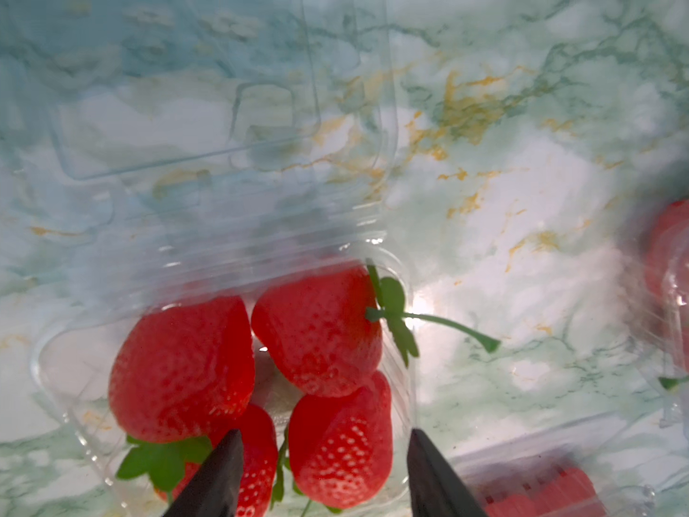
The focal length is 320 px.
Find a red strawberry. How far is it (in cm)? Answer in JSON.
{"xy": [182, 371], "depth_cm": 8.8}
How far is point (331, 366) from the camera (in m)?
0.09
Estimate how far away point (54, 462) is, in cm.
12.8
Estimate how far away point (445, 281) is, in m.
0.13
